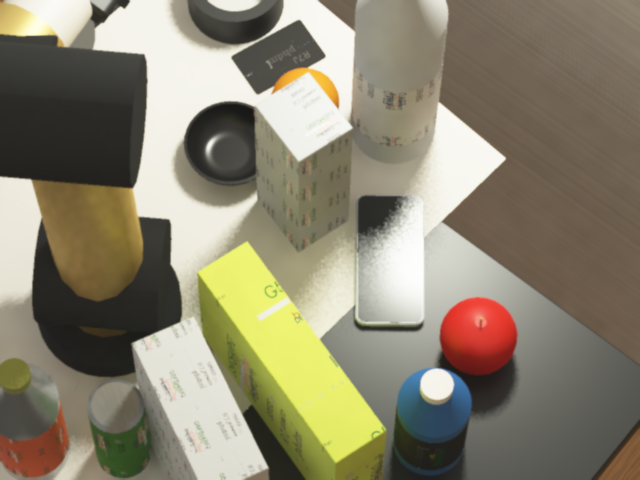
How much farther off is the spot at (590, 279) than the bottle at pixel (31, 422)?
A) 0.5 m
B) 0.3 m
C) 1.0 m
D) 0.2 m
C)
How much farther off is the spot at (449, 79) than the box at pixel (303, 161)?
A) 0.4 m
B) 0.8 m
B)
What is the distance between the camera and the card at pixel (278, 56)?
A) 5.7 m
B) 2.6 m
B)
Please determine how far apart the bottle at pixel (31, 422) and the card at pixel (278, 56) are.
A) 0.4 m
B) 0.5 m
B)
So how far away from us is the phone at pixel (389, 261) in this picture?
A) 1.3 m
B) 2.5 m
B)
I need to know if the spot at (626, 14) is closer than 1.3 m to the camera.
A) No
B) Yes
A)
Distance of the spot at (459, 396) from the lens?
A) 1.4 m
B) 2.3 m
B)
